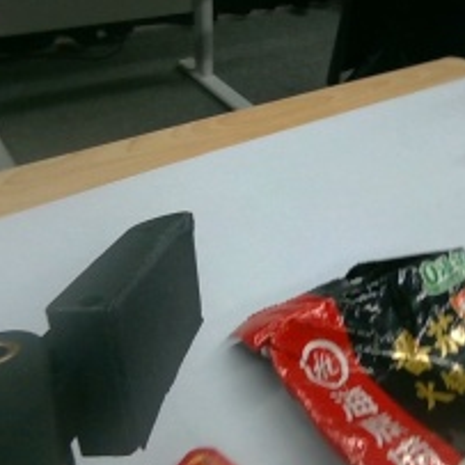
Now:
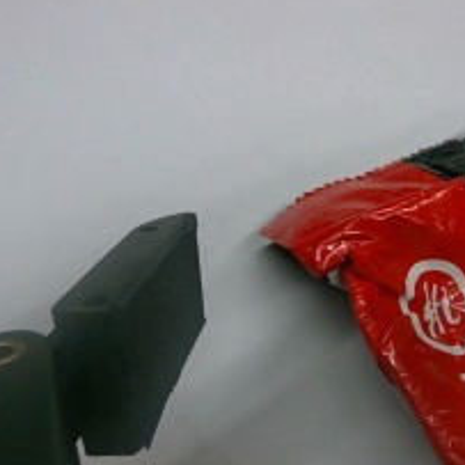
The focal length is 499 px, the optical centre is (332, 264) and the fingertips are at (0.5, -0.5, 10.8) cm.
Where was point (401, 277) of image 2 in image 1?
[300, 349]
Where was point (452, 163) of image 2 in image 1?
[332, 290]
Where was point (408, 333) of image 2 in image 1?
[304, 377]
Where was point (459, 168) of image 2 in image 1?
[335, 292]
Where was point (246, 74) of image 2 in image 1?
[218, 253]
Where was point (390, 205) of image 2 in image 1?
[295, 312]
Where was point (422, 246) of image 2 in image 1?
[313, 333]
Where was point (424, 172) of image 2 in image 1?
[317, 297]
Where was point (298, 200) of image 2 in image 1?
[249, 318]
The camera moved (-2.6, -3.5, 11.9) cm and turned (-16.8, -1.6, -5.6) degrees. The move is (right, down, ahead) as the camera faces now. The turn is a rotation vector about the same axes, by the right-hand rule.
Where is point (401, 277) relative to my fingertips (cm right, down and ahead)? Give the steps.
Match in image 1: (300, 349)
Lens distortion: small
Corrected for the turn = (300, 349) rotated by (16.8, 1.6, 5.6) degrees = (313, 199)
Parallax in x = 313 − 401 = -88 px
Pixels from centre = 313 − 332 = -19 px
Depth = (focal length × move right − pixels from centre × move ahead) / parallax = (499 × (-2.6) − (-19) × 11.9) / (-88) = (-1297.4 − (-226.1)) / (-88) = -1071.3 / (-88) = 12.2 cm
Right of the camera = (x − centre x) × depth / focal length = (401 − 332) × 12.2 / 499 = 1.7 cm
Down from the camera = (y − centre y) × depth / focal length = (277 − 264) × 12.2 / 499 = 0.3 cm
Offset = (right, down, depth) − fingertips = (1.7, 0.3, 12.2) − (0.5, -0.5, 10.8) = (1.2, 0.8, 1.4) cm
Between the fingers? maybe
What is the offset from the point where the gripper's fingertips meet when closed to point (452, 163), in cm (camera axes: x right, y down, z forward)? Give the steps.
Match in image 1: (332, 290)
Lens distortion: small
Corrected for the turn = (332, 290) rotated by (16.8, 1.6, 5.6) degrees = (351, 142)
Parallax in x = 351 − 452 = -101 px
Pixels from centre = 351 − 332 = 19 px
Depth = (focal length × move right − pixels from centre × move ahead) / parallax = (499 × (-2.6) − 19 × 11.9) / (-101) = (-1297.4 − 226.1) / (-101) = -1523.5 / (-101) = 15.1 cm
Right of the camera = (x − centre x) × depth / focal length = (452 − 332) × 15.1 / 499 = 3.6 cm
Down from the camera = (y − centre y) × depth / focal length = (163 − 264) × 15.1 / 499 = -3.1 cm
Offset = (right, down, depth) − fingertips = (3.6, -3.1, 15.1) − (0.5, -0.5, 10.8) = (3.1, -2.6, 4.3) cm
Between the fingers? no
